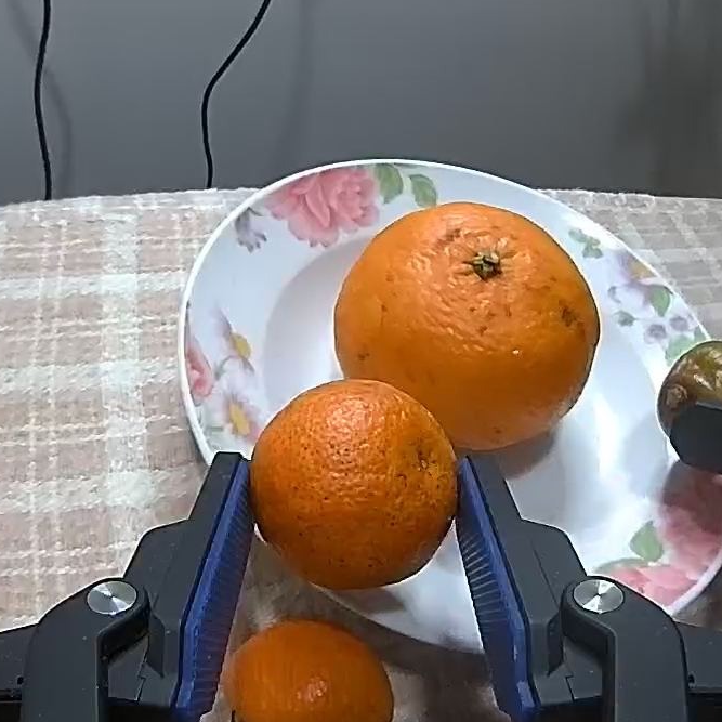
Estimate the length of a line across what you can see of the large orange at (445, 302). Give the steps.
Real size ≈ 7.0 cm
Edge pixels: (364, 250), (584, 392)
Size in pixels = √((584 - 364)² + (392 - 250)²) = 262 px
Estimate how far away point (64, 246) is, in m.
0.22
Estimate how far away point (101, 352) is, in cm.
19.3
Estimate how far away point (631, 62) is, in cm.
50.0
